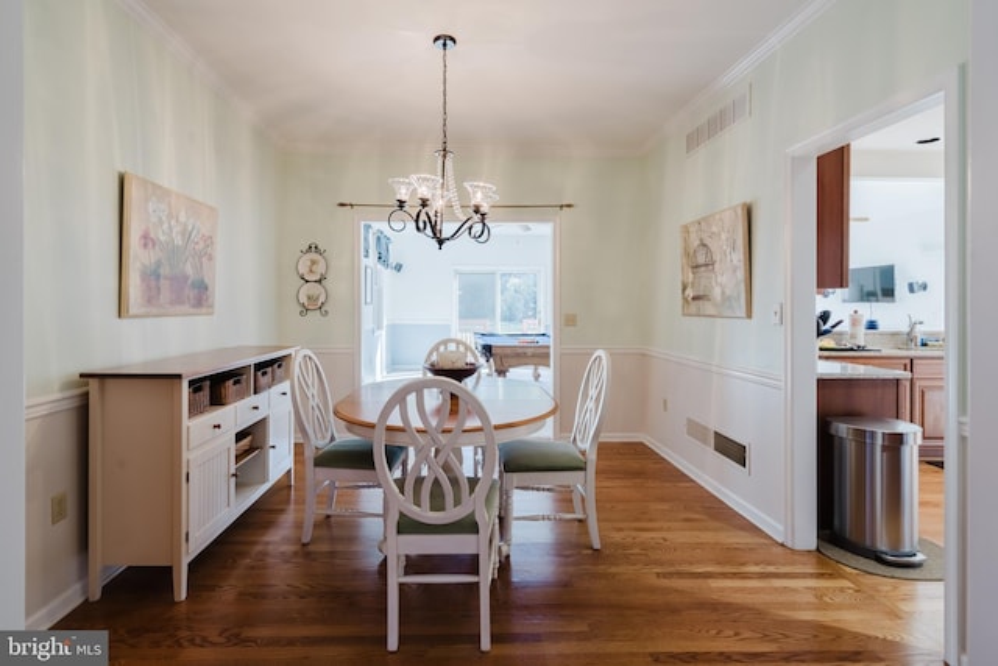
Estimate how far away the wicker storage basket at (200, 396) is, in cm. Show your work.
Opposite edges: (199, 380), (199, 414)
True size ≈ 15.1 cm
Size in the image = 414 − 380 = 34 px
Focal length ≈ 540 px
Depth = focal length × true size / size in the image = 540 × 15.1 / 34 = 239.8 cm
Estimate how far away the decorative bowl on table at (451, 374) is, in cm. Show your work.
Opposite edges: (424, 369), (479, 368)
True size ≈ 29.2 cm
Size in the image = √((479 − 424)² + (369 − 368)²) = 55 px
Depth = focal length × true size / size in the image = 540 × 29.2 / 55 = 286.7 cm
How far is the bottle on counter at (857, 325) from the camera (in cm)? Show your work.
Opposite edges: (856, 309), (857, 346)
True size ≈ 32.4 cm
Size in the image = √((857 − 856)² + (346 − 309)²) = 37 px
Depth = focal length × true size / size in the image = 540 × 32.4 / 37 = 472.9 cm
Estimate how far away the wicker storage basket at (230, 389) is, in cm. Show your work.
Opposite edges: (212, 389), (249, 389)
True size ≈ 18.3 cm
Size in the image = 249 − 212 = 37 px
Depth = focal length × true size / size in the image = 540 × 18.3 / 37 = 267.1 cm
